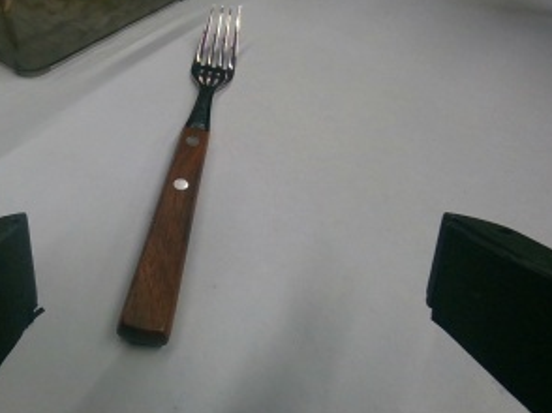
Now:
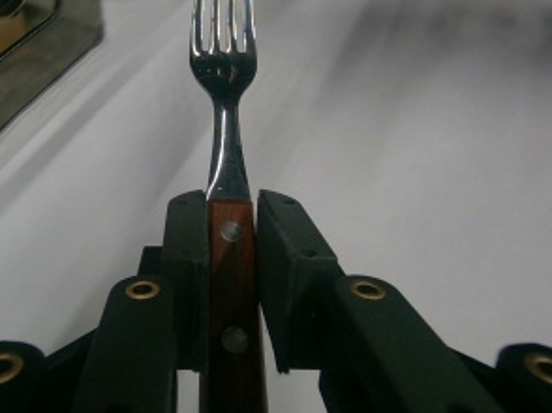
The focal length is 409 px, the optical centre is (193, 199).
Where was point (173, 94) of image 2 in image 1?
[239, 33]
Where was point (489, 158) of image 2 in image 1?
[480, 98]
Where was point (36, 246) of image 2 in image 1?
[138, 97]
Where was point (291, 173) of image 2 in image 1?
[326, 86]
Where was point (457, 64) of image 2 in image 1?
[460, 44]
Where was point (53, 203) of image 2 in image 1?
[150, 77]
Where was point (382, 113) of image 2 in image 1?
[398, 63]
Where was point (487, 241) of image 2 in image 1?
[474, 141]
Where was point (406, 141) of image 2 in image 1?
[416, 81]
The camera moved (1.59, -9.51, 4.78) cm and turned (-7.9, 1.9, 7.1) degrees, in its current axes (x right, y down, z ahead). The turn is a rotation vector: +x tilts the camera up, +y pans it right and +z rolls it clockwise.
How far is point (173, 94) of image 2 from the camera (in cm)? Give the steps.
Same point in image 1: (239, 33)
Lens distortion: small
Without the rotation = (239, 33) rotated by (7.9, -1.9, -7.1) degrees = (202, -40)
Parallax in y = -40 − 94 = -134 px
Pixels from centre = -40 − 199 = -239 px
Depth = (focal length × move down − pixels from centre × move ahead) / parallax = (409 × (-9.51) − (-239) × 4.78) / (-134) = (-3889.59 − (-1142.42)) / (-134) = -2747.17 / (-134) = 20.5 cm
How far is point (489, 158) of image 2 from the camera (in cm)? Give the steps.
Same point in image 1: (480, 98)
Lens distortion: small
Without the rotation = (480, 98) rotated by (7.9, -1.9, -7.1) degrees = (456, 3)
Parallax in y = 3 − 158 = -155 px
Pixels from centre = 3 − 199 = -196 px
Depth = (focal length × move down − pixels from centre × move ahead) / parallax = (409 × (-9.51) − (-196) × 4.78) / (-155) = (-3889.59 − (-936.88)) / (-155) = -2952.71 / (-155) = 19.0 cm
